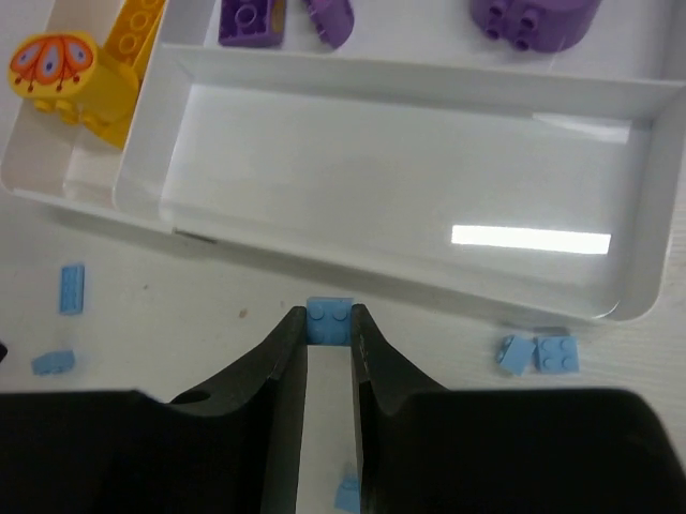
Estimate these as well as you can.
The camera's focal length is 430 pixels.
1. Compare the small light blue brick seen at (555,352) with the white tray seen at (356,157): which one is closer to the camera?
The small light blue brick sits closer.
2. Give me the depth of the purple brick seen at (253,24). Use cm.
I'd say 23.7 cm.
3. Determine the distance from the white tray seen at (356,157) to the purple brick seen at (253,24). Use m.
I get 0.096 m.
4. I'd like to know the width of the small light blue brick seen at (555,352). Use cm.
About 1.8 cm, judging by the image.
